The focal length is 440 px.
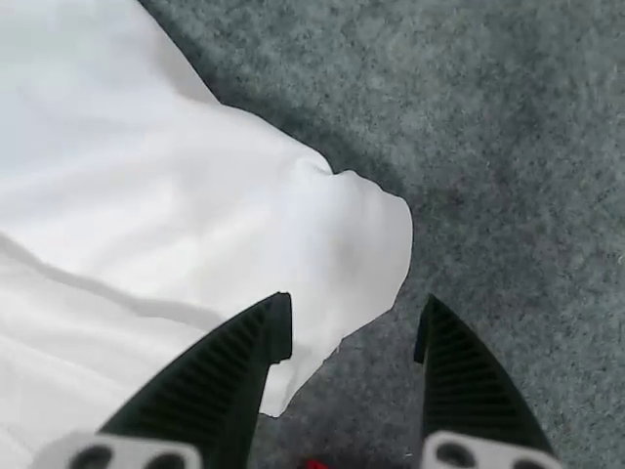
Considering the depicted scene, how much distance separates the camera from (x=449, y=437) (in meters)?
0.08

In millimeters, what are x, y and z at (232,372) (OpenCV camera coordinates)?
(-20, 30, 97)

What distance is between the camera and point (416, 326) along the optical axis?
217 millimetres

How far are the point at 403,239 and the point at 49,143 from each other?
0.492ft

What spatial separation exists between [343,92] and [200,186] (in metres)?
0.07

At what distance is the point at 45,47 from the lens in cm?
16.3

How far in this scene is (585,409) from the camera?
25.0 centimetres

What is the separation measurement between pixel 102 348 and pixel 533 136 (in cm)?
21.7

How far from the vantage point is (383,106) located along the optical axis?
19.2 centimetres

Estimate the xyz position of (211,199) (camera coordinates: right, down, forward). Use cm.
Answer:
(-4.7, -1.5, 18.6)

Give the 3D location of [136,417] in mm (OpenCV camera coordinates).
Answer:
(-34, 34, 82)

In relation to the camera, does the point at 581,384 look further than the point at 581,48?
Yes

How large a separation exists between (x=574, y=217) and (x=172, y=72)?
19.9 cm

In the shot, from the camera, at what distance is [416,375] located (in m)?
0.22

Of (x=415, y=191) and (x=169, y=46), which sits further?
(x=415, y=191)

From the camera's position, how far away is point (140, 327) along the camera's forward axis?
19.2cm

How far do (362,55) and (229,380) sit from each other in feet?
0.48

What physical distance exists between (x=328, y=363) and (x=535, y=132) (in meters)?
0.15

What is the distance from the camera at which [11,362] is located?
0.18m

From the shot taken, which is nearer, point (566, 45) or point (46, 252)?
point (46, 252)

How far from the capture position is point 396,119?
0.19 metres

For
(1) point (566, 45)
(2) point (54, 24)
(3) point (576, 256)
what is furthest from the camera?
(3) point (576, 256)

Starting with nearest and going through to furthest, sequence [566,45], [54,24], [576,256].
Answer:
[54,24], [566,45], [576,256]
